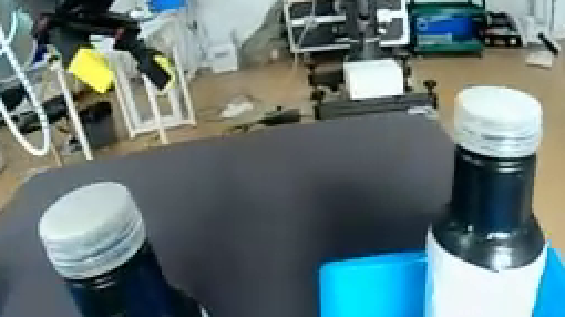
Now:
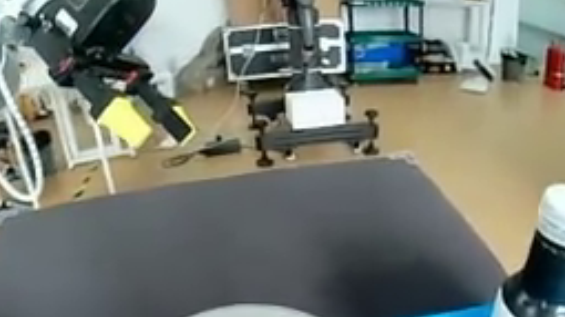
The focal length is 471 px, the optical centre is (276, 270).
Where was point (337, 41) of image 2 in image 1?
[399, 12]
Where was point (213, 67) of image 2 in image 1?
[276, 39]
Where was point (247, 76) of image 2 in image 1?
[308, 47]
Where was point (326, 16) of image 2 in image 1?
out of view
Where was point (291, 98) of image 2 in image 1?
[349, 69]
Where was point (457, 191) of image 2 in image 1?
hidden
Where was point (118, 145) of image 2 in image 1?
[175, 116]
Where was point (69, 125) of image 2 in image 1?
[130, 96]
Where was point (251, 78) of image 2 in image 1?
[313, 50]
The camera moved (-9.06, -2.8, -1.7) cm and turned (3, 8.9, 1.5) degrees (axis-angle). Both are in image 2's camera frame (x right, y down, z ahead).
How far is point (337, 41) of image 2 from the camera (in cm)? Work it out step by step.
In image 1: (399, 12)
Lens distortion: too large to triangulate
Depth ≈ 324.6 cm
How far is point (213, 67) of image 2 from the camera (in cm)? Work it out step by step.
In image 1: (276, 39)
Lens distortion: too large to triangulate
Depth ≈ 364.6 cm
